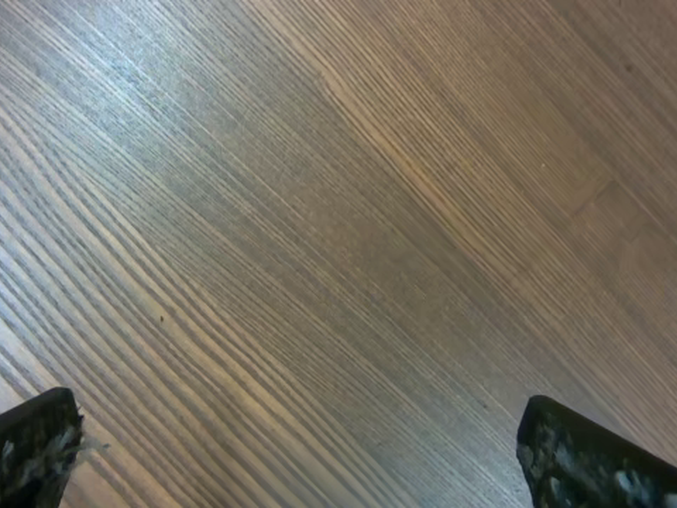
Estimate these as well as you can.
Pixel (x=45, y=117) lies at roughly 8.5in from the camera.
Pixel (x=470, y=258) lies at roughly 10.6in from the camera.
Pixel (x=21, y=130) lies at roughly 8.4in from the camera.
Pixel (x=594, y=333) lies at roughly 11.5in from the camera.
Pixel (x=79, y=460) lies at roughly 8.9in from the camera.
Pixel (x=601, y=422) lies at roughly 11.6in from the camera.
